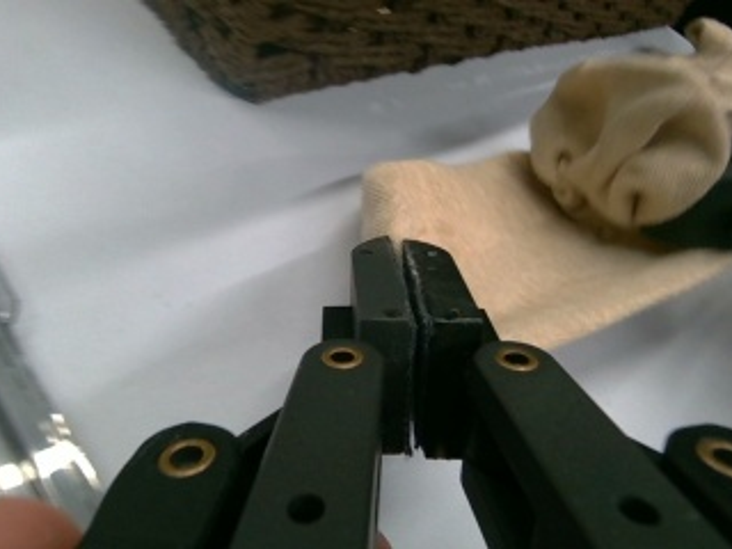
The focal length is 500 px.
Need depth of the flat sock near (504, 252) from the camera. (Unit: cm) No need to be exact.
~14 centimetres
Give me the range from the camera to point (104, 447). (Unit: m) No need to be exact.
~0.09 metres
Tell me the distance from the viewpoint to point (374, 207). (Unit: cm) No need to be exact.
~12 centimetres
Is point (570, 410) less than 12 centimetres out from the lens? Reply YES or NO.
YES
